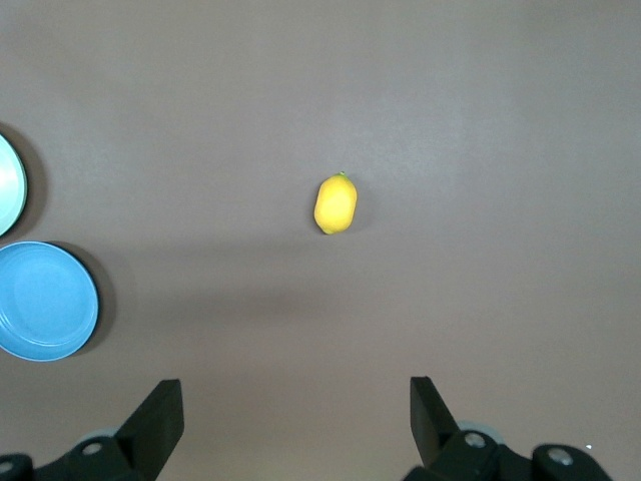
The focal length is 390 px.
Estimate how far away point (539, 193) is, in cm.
59.7
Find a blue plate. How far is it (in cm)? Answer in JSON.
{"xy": [47, 290], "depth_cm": 63.2}
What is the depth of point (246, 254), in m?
0.62
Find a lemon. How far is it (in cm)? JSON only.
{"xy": [335, 207], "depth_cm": 55.4}
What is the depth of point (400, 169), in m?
0.60
